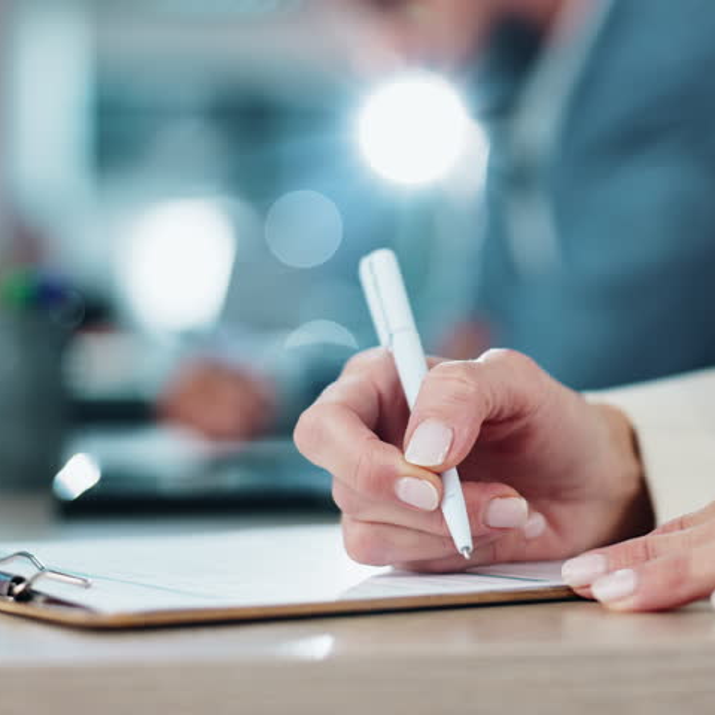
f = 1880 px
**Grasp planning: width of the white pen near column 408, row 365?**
About 13 millimetres.

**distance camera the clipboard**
About 698 millimetres.

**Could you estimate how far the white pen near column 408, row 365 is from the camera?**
About 770 millimetres.

